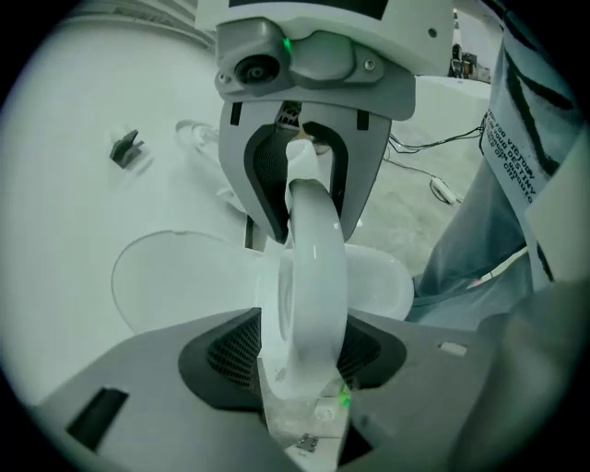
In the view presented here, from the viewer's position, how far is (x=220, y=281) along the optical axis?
38.2cm

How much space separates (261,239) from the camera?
3.876 ft

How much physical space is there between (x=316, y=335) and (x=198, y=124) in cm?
108.2

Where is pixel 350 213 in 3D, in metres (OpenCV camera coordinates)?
(0.039, -0.017, 0.094)

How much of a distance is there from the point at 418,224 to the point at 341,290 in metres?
1.000

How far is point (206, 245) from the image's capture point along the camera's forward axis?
1.231 ft

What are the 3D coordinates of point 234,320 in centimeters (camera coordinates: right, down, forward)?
(-4.1, 5.6, 8.1)

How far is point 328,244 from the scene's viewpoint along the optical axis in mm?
90

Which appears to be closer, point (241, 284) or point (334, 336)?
point (334, 336)

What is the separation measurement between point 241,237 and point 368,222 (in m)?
0.942

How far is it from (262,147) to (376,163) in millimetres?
76

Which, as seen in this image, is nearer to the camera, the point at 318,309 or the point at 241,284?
the point at 318,309

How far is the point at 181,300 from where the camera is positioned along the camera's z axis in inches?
10.69

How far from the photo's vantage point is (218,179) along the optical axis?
71.4 centimetres

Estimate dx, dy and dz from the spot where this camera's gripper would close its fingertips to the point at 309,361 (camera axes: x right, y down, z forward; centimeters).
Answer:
(0.1, 3.0, -3.6)

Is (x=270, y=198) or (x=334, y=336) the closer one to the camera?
(x=334, y=336)

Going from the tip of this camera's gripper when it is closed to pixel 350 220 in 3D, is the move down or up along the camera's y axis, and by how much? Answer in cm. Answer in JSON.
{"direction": "up", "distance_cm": 6.5}

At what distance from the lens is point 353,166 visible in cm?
7.6

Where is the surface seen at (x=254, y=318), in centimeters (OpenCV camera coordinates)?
(-3.2, 6.4, 9.8)

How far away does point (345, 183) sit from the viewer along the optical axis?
0.276 feet

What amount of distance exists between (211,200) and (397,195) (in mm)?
1316

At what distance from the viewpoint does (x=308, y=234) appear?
0.080 meters

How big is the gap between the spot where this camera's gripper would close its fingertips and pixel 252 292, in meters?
0.406

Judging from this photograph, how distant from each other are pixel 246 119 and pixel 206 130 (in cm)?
97.4

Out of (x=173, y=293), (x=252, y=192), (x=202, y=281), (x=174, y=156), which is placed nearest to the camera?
(x=252, y=192)

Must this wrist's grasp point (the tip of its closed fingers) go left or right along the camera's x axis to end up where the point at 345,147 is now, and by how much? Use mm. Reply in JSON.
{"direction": "right", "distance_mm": 22}

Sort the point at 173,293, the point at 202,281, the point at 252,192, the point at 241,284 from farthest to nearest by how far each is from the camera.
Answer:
the point at 241,284 → the point at 202,281 → the point at 173,293 → the point at 252,192
